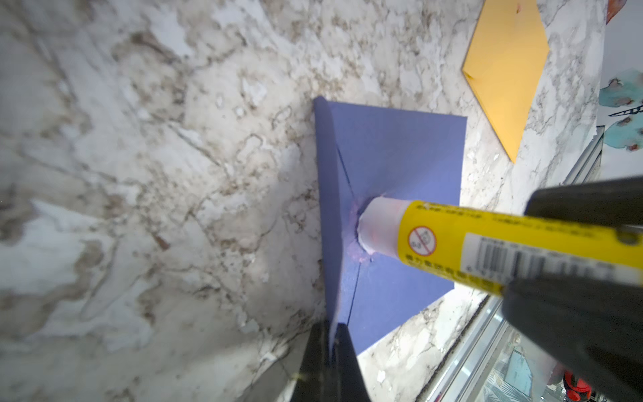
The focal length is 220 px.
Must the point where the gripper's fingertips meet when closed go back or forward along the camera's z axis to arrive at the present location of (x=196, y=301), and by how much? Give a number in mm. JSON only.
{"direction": "back", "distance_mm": 28}

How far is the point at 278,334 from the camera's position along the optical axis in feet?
0.28

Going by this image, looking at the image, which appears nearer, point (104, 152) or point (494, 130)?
point (104, 152)

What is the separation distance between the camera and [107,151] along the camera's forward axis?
0.05 metres

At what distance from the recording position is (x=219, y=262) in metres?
0.07

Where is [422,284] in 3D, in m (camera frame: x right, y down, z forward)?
(0.055, 0.042, 0.128)

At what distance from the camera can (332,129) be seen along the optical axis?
79mm

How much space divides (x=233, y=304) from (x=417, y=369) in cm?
13.4

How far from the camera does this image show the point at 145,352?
0.06 meters

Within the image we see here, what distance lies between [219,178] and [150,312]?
3.9cm

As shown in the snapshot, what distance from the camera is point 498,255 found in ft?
0.19

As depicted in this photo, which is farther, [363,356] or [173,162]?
[363,356]

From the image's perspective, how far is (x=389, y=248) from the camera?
81 millimetres

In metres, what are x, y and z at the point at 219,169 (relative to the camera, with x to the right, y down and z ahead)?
(-0.031, -0.010, 0.067)

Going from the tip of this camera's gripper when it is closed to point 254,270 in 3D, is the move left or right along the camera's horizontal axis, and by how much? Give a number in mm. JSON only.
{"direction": "left", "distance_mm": 24}

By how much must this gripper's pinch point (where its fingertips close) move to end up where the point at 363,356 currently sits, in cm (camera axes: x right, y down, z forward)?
(2.0, 2.1, 1.8)

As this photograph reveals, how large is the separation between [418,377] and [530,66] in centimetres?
24.2

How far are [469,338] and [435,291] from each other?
0.266 ft

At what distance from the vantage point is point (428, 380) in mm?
157

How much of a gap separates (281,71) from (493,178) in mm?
175

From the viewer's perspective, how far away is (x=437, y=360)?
160mm

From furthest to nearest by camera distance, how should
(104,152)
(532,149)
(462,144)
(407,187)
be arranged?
(532,149), (462,144), (407,187), (104,152)

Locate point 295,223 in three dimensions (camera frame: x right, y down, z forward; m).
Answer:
(-0.011, 0.006, 0.083)

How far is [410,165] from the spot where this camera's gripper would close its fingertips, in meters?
0.08

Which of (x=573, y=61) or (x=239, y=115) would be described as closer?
(x=239, y=115)

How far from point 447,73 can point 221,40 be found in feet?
0.39

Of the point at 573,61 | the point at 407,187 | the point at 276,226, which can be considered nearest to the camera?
the point at 276,226
